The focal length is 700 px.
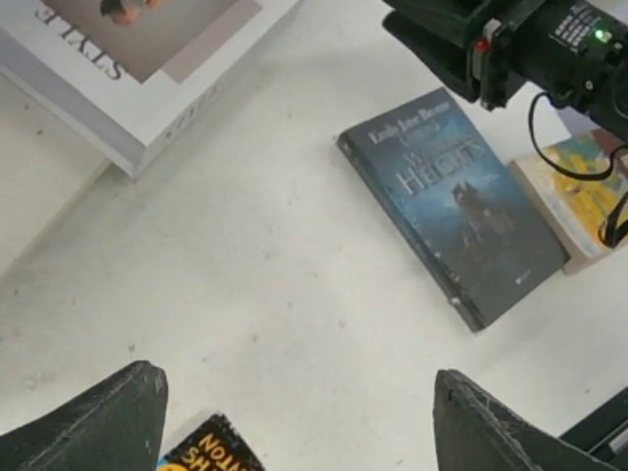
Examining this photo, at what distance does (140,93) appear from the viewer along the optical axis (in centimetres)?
46.1

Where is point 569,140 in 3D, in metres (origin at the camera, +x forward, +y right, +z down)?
(0.771, 0.281, -0.103)

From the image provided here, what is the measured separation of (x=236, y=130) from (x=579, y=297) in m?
0.380

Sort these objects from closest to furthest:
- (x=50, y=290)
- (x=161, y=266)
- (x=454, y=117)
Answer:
(x=50, y=290) < (x=161, y=266) < (x=454, y=117)

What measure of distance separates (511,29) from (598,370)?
1.274ft

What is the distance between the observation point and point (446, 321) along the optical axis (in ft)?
2.020

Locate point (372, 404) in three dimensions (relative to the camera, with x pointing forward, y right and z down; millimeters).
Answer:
(547, 47, 136)

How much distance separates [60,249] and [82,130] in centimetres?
8.8

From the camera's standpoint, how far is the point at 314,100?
66.6 centimetres

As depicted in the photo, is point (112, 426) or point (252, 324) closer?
point (112, 426)

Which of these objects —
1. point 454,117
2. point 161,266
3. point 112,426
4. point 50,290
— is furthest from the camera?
point 454,117

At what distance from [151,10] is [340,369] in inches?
11.76

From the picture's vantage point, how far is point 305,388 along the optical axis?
1.737 feet

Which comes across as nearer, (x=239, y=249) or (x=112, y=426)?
(x=112, y=426)

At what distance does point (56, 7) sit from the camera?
46.3 centimetres

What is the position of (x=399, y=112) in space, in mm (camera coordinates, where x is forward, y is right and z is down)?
(679, 82, -116)

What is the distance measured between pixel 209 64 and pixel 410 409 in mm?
309

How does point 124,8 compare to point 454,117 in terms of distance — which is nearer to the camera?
point 124,8

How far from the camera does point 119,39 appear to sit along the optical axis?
0.472 m

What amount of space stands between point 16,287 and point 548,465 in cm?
45.2

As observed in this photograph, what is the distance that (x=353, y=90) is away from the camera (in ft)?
2.274

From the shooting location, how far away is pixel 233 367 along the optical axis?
51.3 centimetres

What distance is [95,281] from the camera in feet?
1.638
